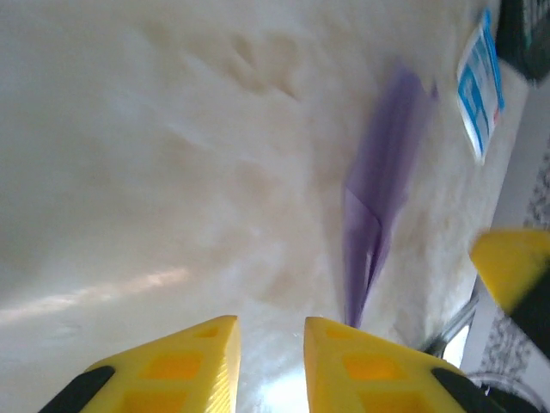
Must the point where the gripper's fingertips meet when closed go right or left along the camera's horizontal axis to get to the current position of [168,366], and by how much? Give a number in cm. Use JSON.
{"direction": "left", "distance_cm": 2.3}

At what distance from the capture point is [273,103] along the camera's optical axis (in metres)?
0.153

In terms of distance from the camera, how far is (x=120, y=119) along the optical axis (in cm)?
10.8

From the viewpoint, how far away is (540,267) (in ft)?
0.524

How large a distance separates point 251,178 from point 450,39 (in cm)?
23.5

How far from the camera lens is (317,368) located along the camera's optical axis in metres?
0.072

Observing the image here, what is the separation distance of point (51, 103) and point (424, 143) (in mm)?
275

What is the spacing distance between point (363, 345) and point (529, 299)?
5.56 inches

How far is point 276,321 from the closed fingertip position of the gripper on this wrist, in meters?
0.107

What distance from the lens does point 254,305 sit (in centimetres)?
17.9

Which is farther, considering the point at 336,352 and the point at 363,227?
the point at 363,227

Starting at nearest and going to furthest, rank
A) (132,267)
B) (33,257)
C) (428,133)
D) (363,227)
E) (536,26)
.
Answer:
(33,257), (132,267), (363,227), (428,133), (536,26)

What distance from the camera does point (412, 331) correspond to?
15.76 inches

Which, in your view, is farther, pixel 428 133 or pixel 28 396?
pixel 428 133

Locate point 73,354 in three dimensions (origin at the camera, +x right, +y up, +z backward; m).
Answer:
(-0.068, -0.050, -0.115)

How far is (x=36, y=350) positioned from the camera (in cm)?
10.7

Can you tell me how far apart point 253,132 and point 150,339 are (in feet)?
0.317

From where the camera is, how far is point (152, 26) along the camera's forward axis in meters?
0.108

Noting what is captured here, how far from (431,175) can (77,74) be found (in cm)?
30.7

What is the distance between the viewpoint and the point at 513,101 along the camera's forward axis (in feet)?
1.592

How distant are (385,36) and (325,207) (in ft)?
0.364

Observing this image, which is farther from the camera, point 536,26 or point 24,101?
point 536,26

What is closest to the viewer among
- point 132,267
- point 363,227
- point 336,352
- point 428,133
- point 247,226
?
point 336,352

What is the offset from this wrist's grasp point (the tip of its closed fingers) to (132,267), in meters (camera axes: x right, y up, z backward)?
(-0.051, 0.013, -0.030)

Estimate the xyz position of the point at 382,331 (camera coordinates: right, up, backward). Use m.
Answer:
(0.111, -0.119, -0.329)

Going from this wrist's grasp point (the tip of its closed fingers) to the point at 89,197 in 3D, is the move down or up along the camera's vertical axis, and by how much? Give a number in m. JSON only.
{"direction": "up", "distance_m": 0.038}

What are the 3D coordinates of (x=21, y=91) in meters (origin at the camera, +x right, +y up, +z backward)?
(-0.065, 0.031, -0.088)
